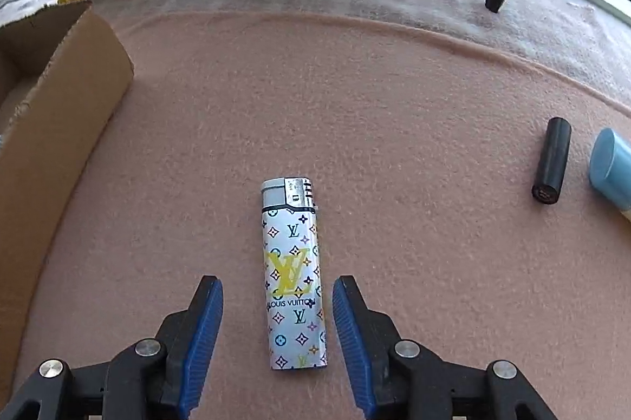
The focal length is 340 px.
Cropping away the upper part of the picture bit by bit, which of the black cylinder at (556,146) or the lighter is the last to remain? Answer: the lighter
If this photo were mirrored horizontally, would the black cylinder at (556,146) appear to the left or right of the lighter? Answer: left
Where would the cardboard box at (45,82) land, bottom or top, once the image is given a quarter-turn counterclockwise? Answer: bottom
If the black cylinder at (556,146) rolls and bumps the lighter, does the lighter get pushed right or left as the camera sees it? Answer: left
